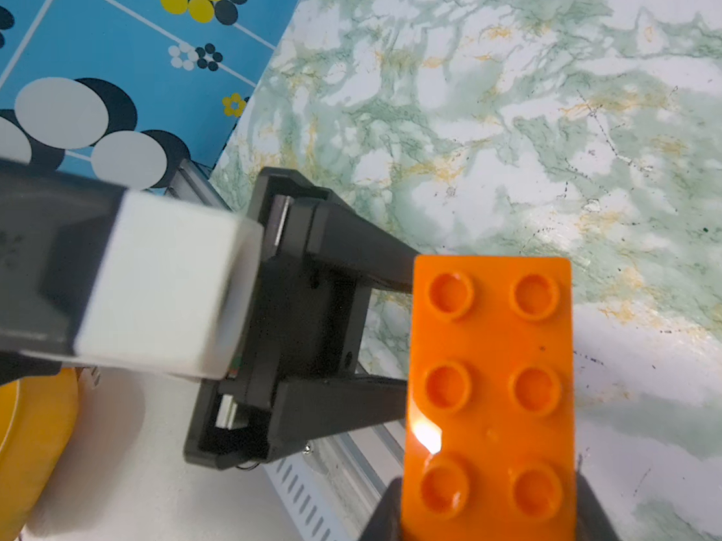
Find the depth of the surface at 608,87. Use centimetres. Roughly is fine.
27 centimetres.
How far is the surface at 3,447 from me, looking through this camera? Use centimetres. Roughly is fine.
63 centimetres.
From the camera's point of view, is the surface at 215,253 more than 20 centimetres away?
No.
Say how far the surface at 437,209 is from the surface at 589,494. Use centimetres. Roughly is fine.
30 centimetres.
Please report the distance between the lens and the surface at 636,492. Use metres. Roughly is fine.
0.22 metres.
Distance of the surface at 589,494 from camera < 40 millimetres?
No.
